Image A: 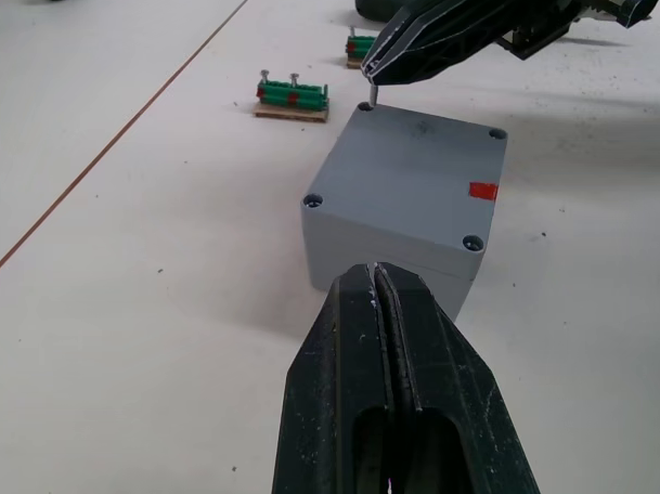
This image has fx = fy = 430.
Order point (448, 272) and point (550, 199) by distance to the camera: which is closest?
point (448, 272)
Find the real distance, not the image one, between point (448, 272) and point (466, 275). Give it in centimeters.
0.7
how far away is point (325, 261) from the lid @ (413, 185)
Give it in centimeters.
4.9
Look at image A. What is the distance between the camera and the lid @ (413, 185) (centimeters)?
17.4
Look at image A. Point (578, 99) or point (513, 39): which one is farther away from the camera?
point (578, 99)
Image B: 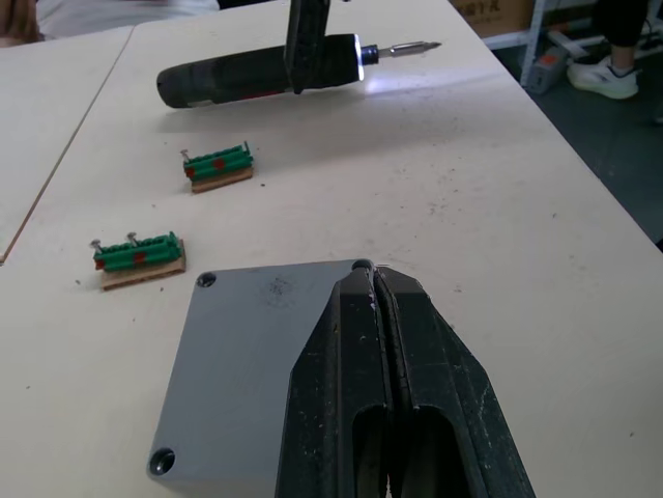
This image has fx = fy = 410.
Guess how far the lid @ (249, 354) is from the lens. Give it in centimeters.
13.6
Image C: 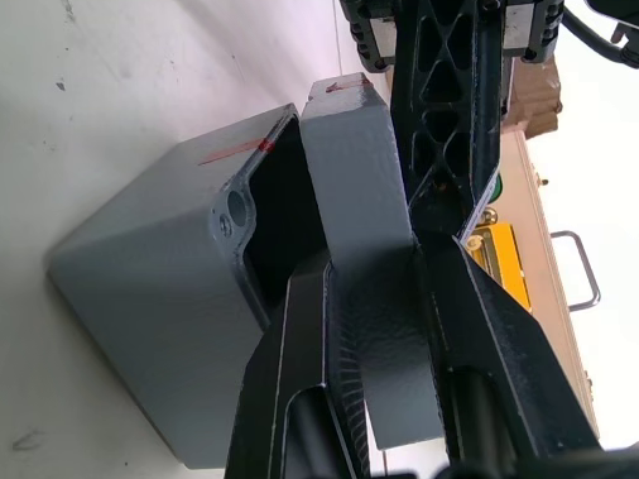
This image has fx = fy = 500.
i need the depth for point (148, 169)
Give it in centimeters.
13.9
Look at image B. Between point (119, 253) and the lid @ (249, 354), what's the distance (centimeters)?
14.2
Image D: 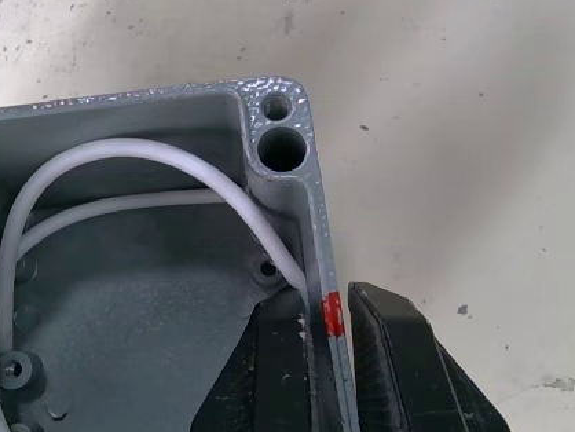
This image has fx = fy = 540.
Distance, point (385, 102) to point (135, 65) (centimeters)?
6.3
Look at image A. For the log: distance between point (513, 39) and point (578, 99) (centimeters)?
13.4
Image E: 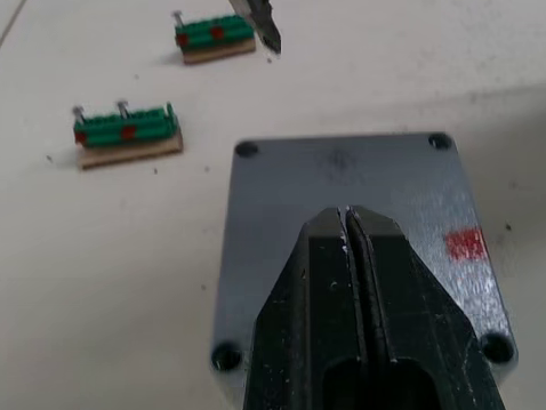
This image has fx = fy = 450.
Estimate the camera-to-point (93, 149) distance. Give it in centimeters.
22.8
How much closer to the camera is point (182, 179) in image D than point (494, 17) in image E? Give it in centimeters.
16.4
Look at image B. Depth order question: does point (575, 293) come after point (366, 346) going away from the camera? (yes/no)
Yes.
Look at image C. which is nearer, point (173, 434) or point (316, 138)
point (316, 138)
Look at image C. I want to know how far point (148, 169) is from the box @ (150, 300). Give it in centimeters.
5.2
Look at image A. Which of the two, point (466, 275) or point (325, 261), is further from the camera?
point (325, 261)
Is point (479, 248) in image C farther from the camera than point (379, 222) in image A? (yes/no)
Yes.
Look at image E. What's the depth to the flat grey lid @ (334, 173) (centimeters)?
13.7
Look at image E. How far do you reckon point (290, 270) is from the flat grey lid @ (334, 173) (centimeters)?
6.8
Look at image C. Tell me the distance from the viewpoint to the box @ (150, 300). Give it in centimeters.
10.1
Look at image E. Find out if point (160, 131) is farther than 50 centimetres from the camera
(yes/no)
No.
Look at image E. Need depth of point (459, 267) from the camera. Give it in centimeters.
11.7
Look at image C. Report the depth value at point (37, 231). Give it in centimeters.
10.0
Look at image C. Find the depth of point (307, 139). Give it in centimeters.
8.4
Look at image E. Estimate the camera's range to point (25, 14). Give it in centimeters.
32.3
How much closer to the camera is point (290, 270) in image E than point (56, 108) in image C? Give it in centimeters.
3.5
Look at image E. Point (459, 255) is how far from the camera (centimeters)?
11.9
